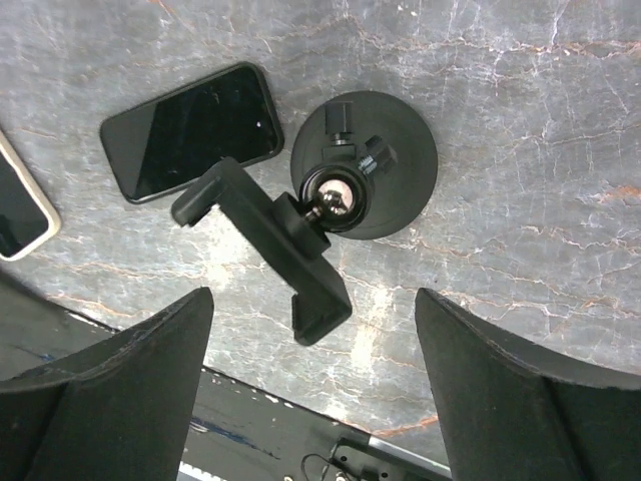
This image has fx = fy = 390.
the black phone located at column 161, row 144 left or right of hand:
left
end effector tip to the cream-rimmed phone located at column 30, row 220 distance (meters):
0.34
the black phone located at column 161, row 144 along-axis distance ahead of gripper (meters):
0.19
